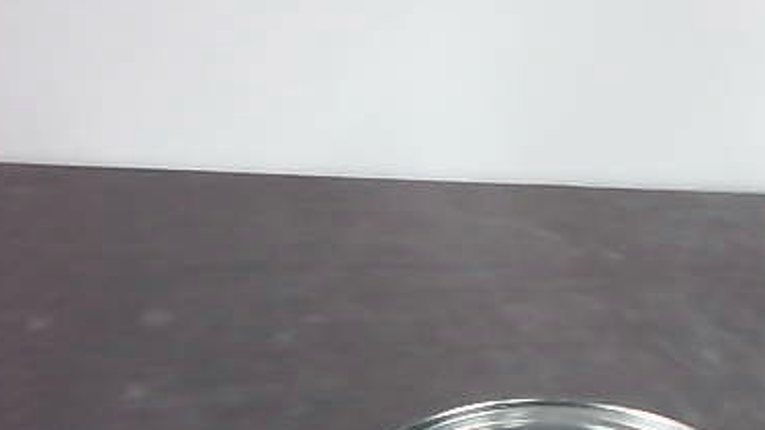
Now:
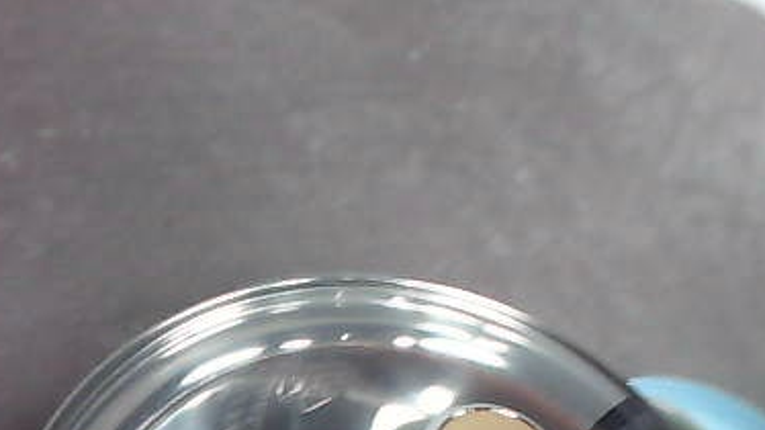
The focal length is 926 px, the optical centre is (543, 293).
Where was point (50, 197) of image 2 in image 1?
[314, 367]
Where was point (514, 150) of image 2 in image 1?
[705, 333]
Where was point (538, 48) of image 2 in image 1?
[726, 248]
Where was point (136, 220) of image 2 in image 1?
[380, 385]
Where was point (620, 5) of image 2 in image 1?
out of view
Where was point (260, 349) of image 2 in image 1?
out of view
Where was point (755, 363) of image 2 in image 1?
out of view
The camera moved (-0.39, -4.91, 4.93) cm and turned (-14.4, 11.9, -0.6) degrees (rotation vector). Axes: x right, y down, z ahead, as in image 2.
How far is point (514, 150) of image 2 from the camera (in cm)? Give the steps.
Same point in image 1: (705, 333)
Lens distortion: small
With the camera's turn undone = (705, 333) rotated by (14.4, -11.9, 0.6) degrees = (512, 98)
Shift in y = 98 - 150 = -52 px
Pixels from centre = 98 - 293 = -195 px
Depth = (focal length * move down - pixels from centre * move ahead) / shift = (926 * (-4.91) - (-195) * 4.93) / (-52) = (-4546.66 - (-961.35)) / (-52) = -3585.31 / (-52) = 68.9 cm
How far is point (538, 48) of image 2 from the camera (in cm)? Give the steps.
Same point in image 1: (726, 248)
Lens distortion: small
With the camera's turn undone = (726, 248) rotated by (14.4, -11.9, 0.6) degrees = (536, 10)
Shift in y = 10 - 48 = -38 px
Pixels from centre = 10 - 293 = -283 px
Depth = (focal length * move down - pixels from centre * move ahead) / shift = (926 * (-4.91) - (-283) * 4.93) / (-38) = (-4546.66 - (-1395.19)) / (-38) = -3151.47 / (-38) = 82.9 cm
